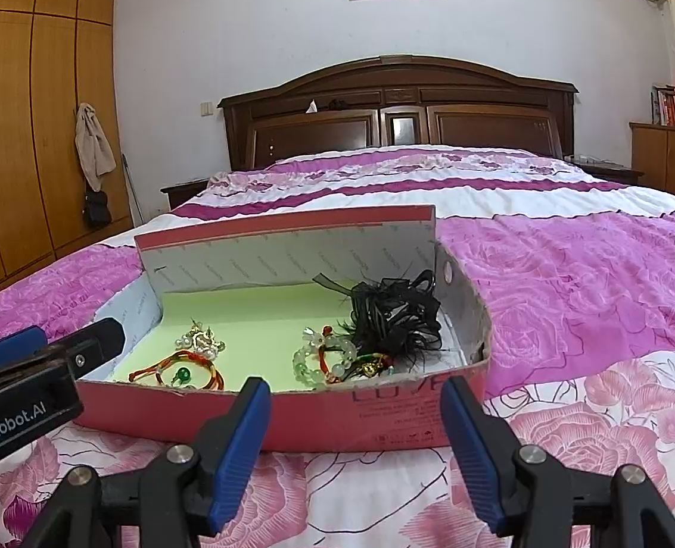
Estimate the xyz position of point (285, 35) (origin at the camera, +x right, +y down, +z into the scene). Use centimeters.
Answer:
(-31.8, -139.5, 178.8)

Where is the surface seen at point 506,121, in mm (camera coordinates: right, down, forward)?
(893, -830, 1688)

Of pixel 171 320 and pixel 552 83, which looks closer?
pixel 171 320

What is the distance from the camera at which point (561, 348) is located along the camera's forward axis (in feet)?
0.686

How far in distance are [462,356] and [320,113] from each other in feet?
6.219

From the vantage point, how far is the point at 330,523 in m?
0.130

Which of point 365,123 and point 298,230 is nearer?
point 298,230

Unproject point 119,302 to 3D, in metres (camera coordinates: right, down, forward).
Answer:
(-0.192, 0.023, 0.280)

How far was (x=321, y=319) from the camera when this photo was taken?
0.295 meters

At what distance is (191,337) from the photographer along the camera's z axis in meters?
0.287

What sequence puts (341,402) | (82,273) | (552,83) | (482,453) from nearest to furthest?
(482,453) < (341,402) < (82,273) < (552,83)

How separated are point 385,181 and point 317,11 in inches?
56.81

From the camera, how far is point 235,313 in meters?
0.315

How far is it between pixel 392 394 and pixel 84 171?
2.376 meters

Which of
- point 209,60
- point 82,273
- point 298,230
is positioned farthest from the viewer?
point 209,60

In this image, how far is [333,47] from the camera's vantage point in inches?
70.35

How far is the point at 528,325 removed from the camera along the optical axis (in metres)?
0.239

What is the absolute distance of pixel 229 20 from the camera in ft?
5.839

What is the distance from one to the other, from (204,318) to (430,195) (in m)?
0.591

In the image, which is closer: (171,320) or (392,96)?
(171,320)

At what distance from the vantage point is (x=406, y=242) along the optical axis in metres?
0.284

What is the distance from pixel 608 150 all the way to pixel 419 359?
2341 mm

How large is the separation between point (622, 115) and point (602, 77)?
0.902ft
